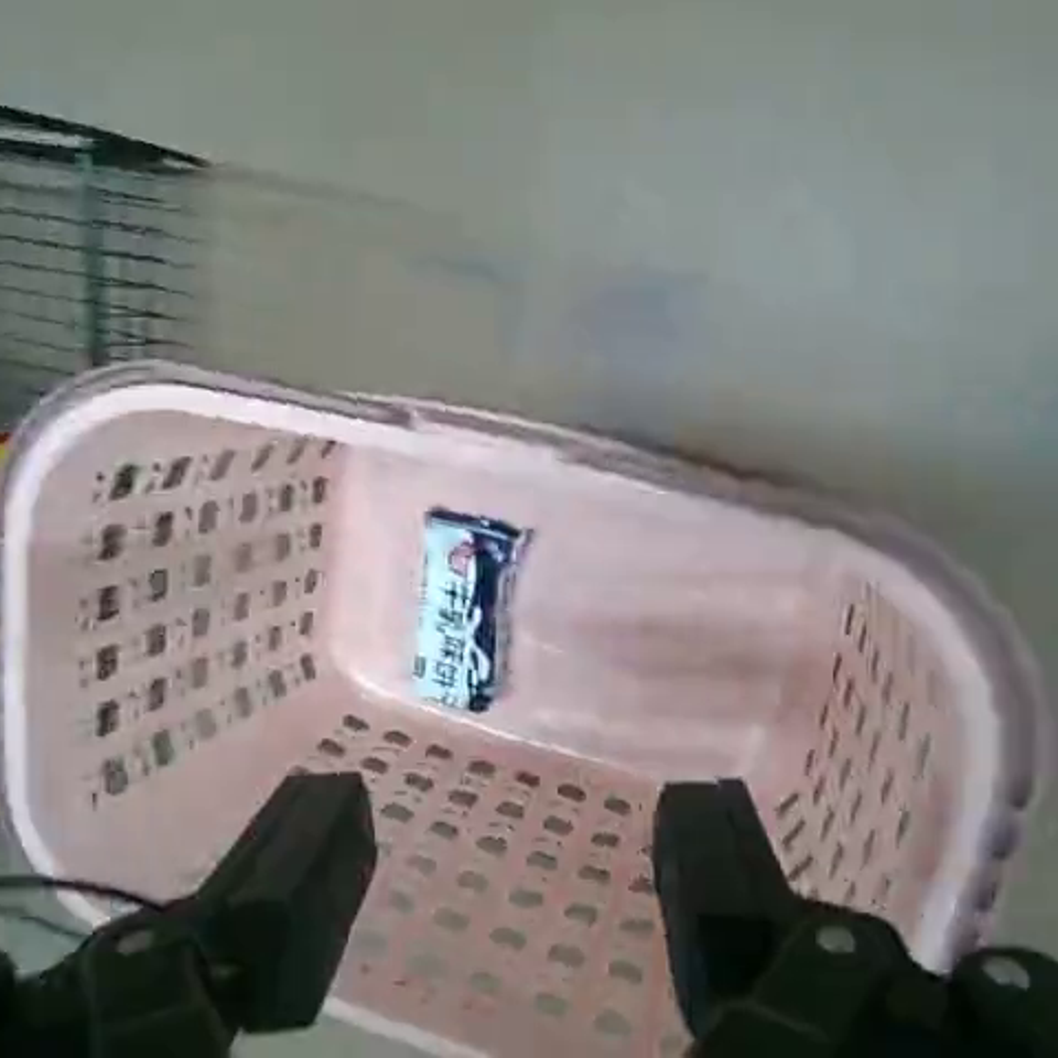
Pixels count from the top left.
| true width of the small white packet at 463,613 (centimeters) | 4.0 |
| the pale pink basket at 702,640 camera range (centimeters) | 38.5 |
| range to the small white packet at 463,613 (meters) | 0.384 |
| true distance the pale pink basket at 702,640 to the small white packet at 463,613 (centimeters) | 10.8 |
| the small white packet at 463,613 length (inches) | 3.5 |
